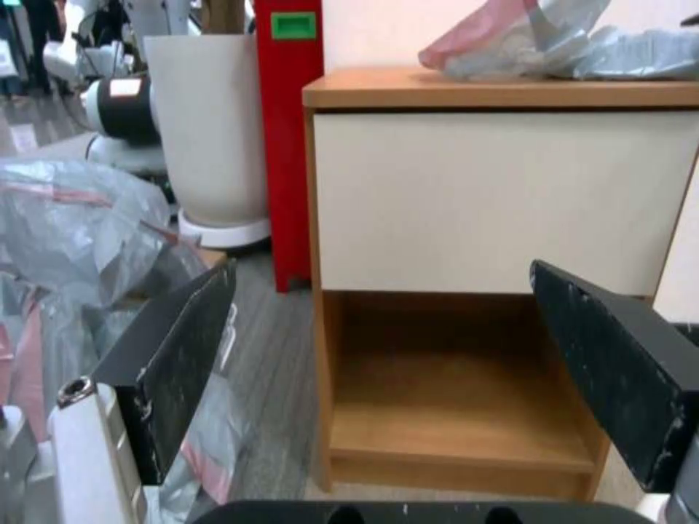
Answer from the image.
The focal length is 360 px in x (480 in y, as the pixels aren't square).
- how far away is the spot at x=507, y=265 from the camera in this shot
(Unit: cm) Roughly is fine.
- 38 centimeters
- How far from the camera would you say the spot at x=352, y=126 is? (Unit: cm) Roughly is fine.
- 34 centimeters
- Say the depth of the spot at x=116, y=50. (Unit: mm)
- 1617 millimeters
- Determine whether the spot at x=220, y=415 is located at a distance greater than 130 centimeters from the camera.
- no
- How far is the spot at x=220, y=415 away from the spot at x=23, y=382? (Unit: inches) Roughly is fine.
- 9 inches
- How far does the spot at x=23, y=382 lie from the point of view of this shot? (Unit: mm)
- 420 millimeters
